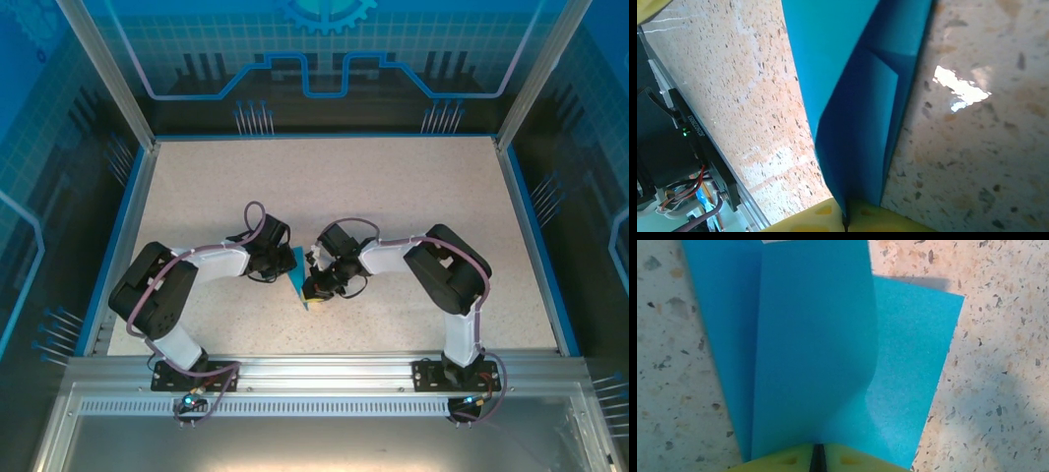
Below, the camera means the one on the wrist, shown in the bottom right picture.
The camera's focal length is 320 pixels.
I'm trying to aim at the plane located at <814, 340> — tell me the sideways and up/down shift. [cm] 0.1 cm to the left, then 3.6 cm up
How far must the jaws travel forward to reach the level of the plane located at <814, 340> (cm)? About 0.5 cm
